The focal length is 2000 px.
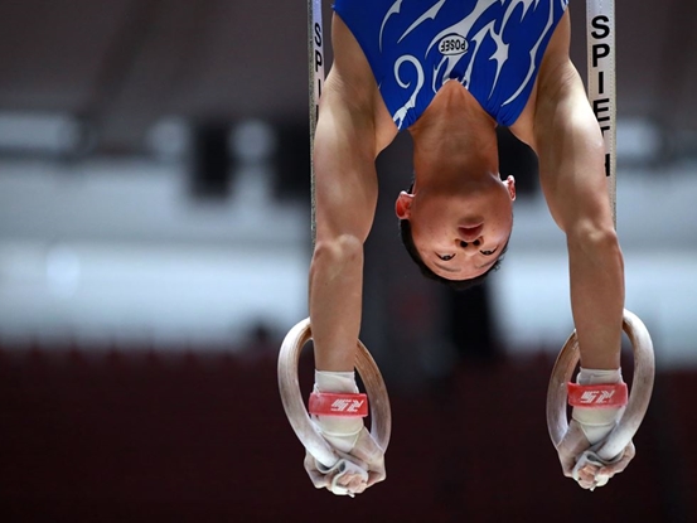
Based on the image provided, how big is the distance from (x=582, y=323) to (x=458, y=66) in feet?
3.32

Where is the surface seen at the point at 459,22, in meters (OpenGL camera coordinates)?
(0.34, 0.74, -6.19)

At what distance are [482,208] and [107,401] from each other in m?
9.54

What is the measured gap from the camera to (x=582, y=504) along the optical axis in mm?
15026

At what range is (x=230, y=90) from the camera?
53.9 feet

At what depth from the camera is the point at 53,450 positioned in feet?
49.0

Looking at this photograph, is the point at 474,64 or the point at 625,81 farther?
the point at 625,81

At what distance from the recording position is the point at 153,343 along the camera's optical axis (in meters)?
15.9

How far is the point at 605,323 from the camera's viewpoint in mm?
5626

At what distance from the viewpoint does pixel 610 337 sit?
5.65 m

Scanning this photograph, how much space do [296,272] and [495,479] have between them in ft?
8.61

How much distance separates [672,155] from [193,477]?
201 inches

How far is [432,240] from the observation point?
621cm

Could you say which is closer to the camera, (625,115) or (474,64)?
(474,64)

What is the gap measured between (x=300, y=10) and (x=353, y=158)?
969 cm

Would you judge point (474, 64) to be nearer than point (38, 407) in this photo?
Yes

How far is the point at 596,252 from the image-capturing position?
5.56 metres

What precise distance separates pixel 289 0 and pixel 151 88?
5.27ft

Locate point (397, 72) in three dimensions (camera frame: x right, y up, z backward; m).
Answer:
(0.15, 0.59, -6.24)

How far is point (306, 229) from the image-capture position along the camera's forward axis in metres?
16.6

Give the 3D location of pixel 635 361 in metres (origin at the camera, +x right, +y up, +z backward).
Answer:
(0.86, -0.30, -6.01)
